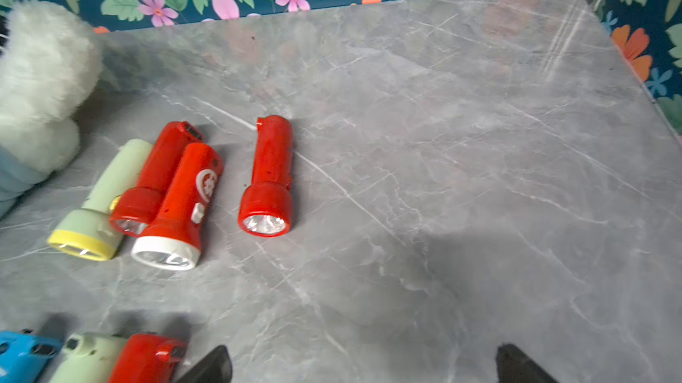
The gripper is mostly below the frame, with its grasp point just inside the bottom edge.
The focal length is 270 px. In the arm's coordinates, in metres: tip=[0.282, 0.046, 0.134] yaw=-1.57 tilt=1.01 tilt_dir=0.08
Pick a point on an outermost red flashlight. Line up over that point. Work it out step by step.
Outermost red flashlight: at (151, 355)
Going straight down, the gripper lands at: (378, 371)
Gap right in the image: about -0.161 m
Gap up in the image: about 0.006 m
Image right, in the arm's axes = (cos(yaw), sin(yaw)) = (cos(-1.57), sin(-1.57)) = (0.001, -1.000)
Image up, in the arm's axes = (-sin(yaw), cos(yaw)) = (1.000, 0.001)
Move = gap right * image right + gap up * image up = -0.161 * (0.001, -1.000) + 0.006 * (1.000, 0.001) = (0.006, 0.161) m
Target = tip + move = (0.282, 0.046) + (0.006, 0.161) = (0.288, 0.207) m
Distance to move = sqrt(0.006^2 + 0.161^2) = 0.161 m
Lined up before the move (within 0.02 m)? 0.161 >= 0.02, so no
